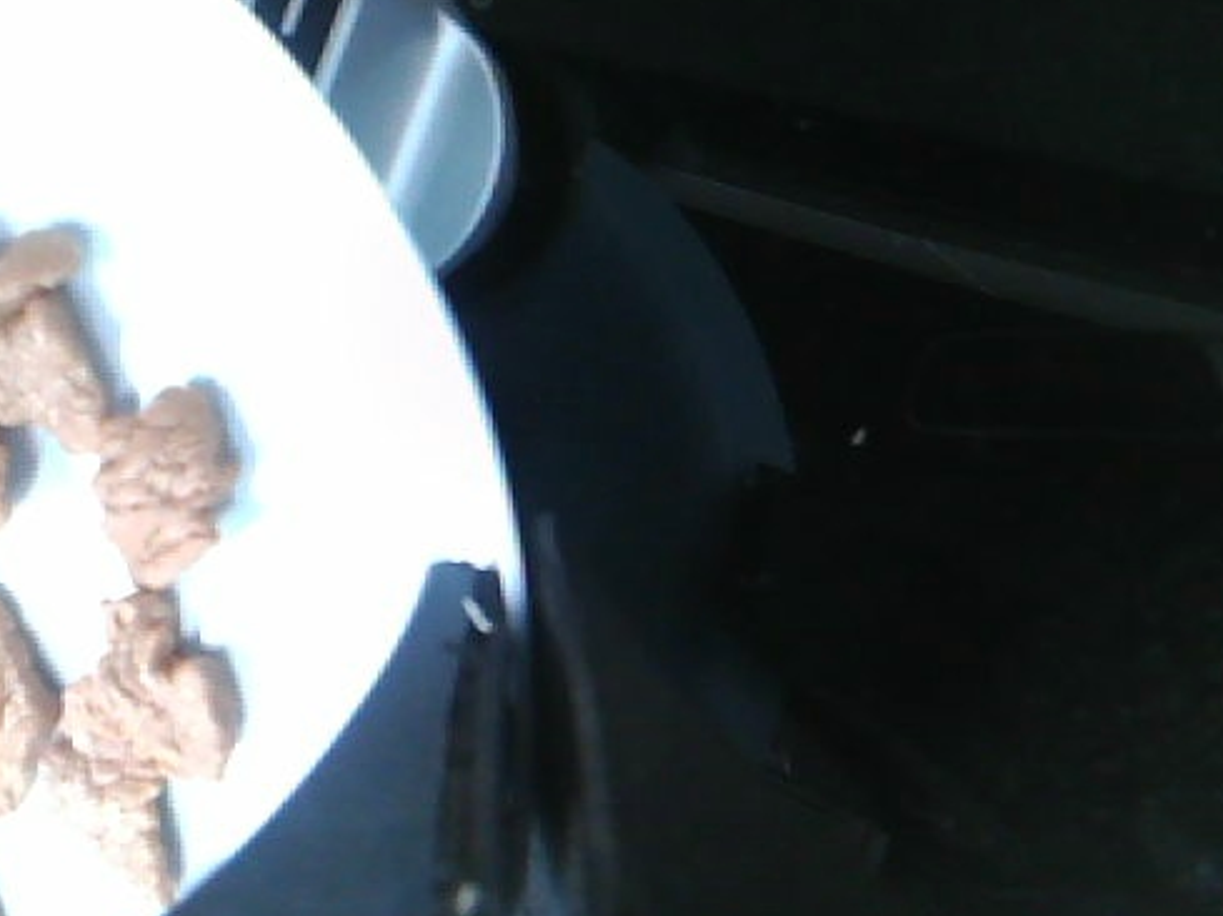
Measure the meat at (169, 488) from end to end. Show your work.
Physical size ≈ 1.8 cm
Edge pixels: (134, 417), (202, 554)
Size in pixels = √((202 − 134)² + (554 − 417)²) = 153 px
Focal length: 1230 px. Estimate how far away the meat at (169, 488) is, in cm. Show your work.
Depth = focal length × physical size ÷ size in pixels = 1230 × 1.8 ÷ 153 = 14.5 cm
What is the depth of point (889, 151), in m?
0.154
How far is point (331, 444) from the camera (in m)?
0.130
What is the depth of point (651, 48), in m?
0.168
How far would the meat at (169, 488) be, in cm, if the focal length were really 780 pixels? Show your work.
Depth = focal length × physical size ÷ size in pixels = 780 × 1.8 ÷ 153 = 9.2 cm
